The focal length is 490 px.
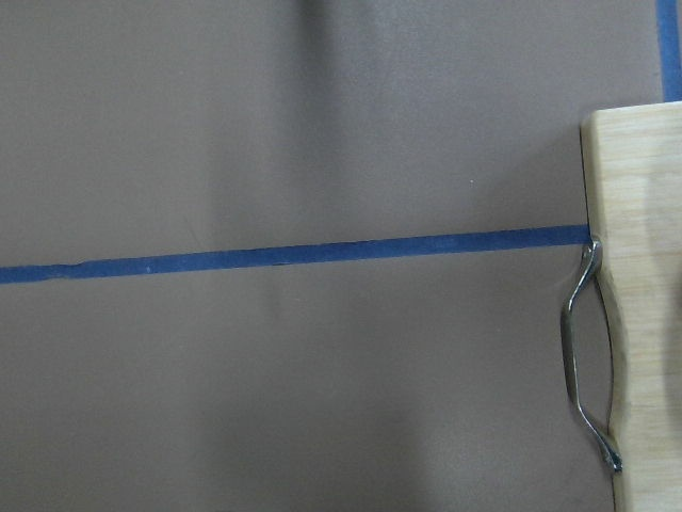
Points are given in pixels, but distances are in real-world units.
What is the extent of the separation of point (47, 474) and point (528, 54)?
360mm

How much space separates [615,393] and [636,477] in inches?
1.57

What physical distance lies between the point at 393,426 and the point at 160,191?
18.5 cm

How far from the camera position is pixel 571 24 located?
260mm

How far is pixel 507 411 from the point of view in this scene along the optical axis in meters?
0.26

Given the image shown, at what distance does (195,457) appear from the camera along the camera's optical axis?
0.28 meters

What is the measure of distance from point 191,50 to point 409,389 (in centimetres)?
22.6

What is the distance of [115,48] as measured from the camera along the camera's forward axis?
0.29 meters

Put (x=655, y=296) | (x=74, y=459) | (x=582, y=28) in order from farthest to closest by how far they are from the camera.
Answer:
(x=74, y=459) > (x=582, y=28) > (x=655, y=296)

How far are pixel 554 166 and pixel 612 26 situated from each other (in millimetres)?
80

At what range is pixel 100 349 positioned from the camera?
0.28 m

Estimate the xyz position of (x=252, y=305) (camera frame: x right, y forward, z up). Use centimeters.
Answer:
(-5.1, 27.6, -2.9)

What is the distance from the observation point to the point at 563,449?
0.26 metres

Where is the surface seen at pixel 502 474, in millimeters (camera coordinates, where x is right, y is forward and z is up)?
(85, 261, -116)

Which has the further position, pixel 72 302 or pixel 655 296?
pixel 72 302

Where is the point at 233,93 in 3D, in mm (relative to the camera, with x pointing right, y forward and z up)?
(-61, 278, 91)

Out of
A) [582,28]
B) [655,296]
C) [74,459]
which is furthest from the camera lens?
[74,459]

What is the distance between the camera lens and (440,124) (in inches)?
10.49

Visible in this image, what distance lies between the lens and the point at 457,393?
0.26 metres

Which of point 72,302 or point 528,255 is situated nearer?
point 528,255

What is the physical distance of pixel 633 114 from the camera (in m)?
0.24

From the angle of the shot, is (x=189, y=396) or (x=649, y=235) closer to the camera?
(x=649, y=235)

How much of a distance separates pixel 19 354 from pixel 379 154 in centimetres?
24.1
